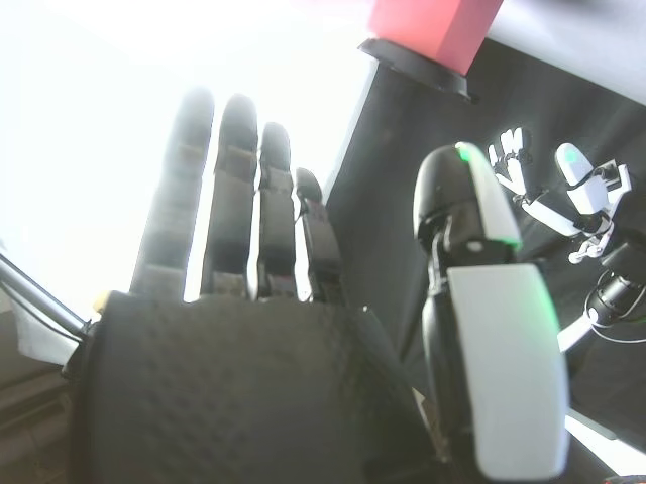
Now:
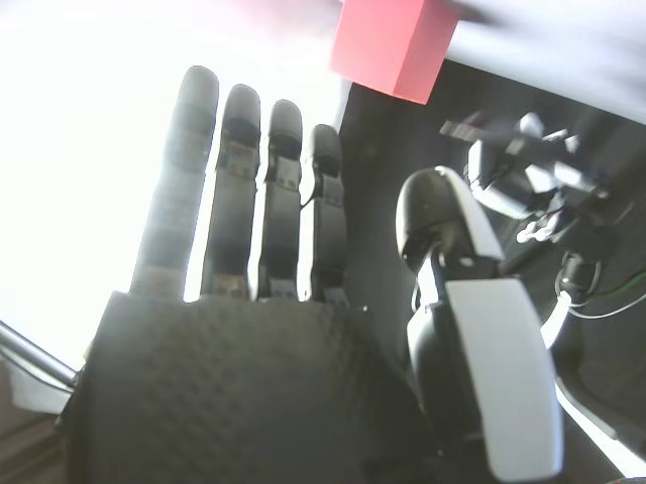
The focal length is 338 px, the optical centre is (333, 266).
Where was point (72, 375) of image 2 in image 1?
[77, 324]
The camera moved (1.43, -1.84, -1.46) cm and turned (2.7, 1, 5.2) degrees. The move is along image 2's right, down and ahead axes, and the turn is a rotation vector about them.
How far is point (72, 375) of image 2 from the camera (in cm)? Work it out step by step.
Match in image 1: (77, 324)
Lens distortion: too large to triangulate
Depth: about 41.6 cm
